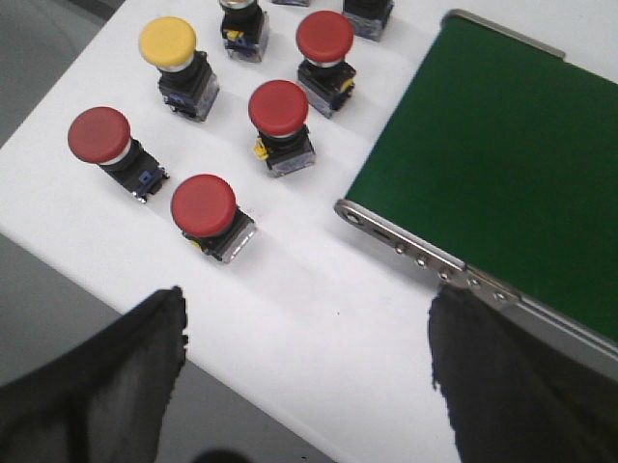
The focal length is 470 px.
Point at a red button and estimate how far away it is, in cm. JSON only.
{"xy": [205, 200], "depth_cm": 27.9}
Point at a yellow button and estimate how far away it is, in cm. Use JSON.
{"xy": [168, 40], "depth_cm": 31.2}
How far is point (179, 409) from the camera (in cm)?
100.3
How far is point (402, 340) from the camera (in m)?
0.32
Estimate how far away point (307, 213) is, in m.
0.35
